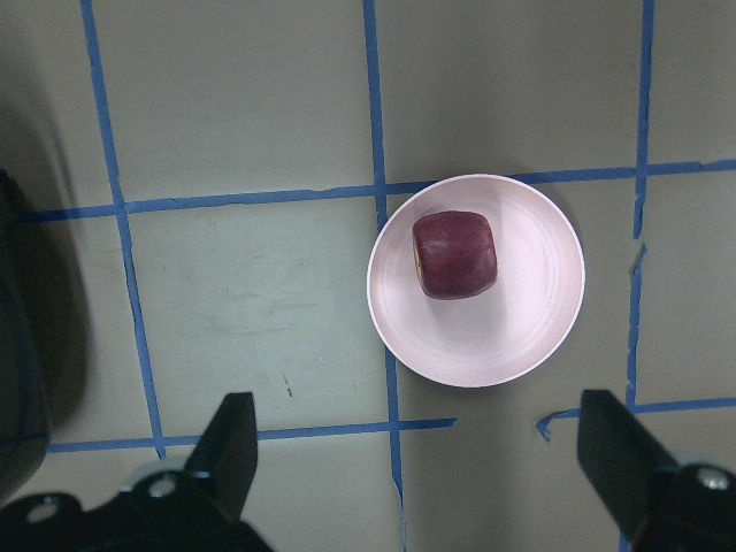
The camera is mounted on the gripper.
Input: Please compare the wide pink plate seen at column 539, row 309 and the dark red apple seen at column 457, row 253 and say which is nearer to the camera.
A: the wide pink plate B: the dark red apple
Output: B
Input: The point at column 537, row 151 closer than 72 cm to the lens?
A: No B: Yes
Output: B
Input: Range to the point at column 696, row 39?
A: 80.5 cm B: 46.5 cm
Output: B
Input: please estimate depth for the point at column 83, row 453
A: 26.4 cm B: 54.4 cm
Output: B
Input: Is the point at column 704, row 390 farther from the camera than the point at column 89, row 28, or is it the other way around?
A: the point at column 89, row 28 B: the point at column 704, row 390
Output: B
